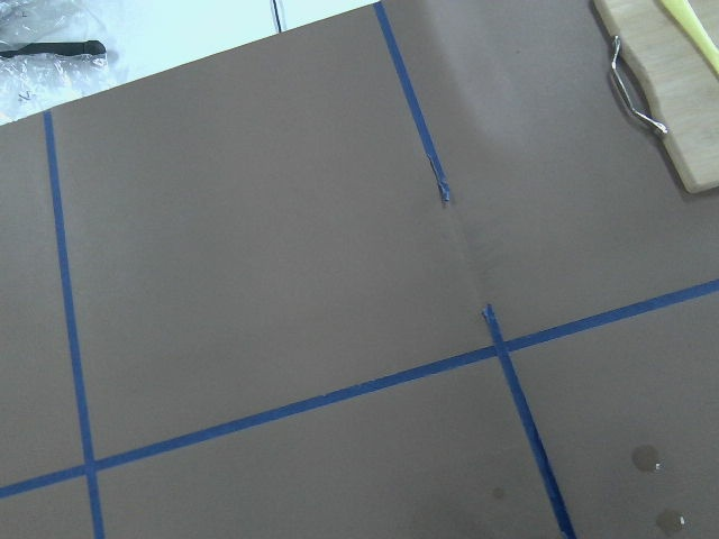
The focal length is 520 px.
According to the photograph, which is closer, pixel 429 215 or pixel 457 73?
pixel 429 215

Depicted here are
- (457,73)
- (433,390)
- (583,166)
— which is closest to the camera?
(433,390)

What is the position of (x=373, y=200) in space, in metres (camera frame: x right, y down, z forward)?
(0.014, -0.072, 0.525)

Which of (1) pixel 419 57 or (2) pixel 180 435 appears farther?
(1) pixel 419 57

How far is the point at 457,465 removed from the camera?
45.4 centimetres

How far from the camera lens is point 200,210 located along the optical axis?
0.55 metres

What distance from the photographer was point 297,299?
51.0 cm

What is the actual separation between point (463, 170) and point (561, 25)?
192 mm

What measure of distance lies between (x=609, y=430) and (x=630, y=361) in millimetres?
63

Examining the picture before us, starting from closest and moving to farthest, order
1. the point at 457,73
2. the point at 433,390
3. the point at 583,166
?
1. the point at 433,390
2. the point at 583,166
3. the point at 457,73

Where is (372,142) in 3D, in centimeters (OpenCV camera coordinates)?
(1.3, -13.5, 54.2)

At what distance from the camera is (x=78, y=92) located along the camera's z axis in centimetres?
70.7

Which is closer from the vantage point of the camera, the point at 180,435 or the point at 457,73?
the point at 180,435

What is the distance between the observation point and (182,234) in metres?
0.54

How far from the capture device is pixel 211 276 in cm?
52.8

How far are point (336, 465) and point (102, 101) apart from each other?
1.569 ft

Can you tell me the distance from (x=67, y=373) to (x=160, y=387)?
10.1cm

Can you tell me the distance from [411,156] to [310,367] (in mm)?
234

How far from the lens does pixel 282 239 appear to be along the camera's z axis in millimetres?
528

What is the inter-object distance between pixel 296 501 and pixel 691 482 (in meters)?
0.33

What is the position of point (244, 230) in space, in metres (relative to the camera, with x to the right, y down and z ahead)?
(-0.119, -0.043, 0.536)

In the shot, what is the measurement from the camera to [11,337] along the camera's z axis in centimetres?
54.1

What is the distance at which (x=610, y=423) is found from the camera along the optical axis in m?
0.45
